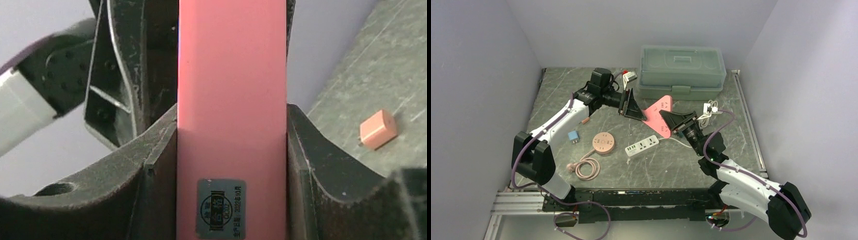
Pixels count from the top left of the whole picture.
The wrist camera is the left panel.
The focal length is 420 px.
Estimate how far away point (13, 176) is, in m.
0.697
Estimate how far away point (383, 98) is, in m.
0.655
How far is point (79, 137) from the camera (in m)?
0.734
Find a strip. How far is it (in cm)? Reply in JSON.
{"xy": [230, 71], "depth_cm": 11.4}
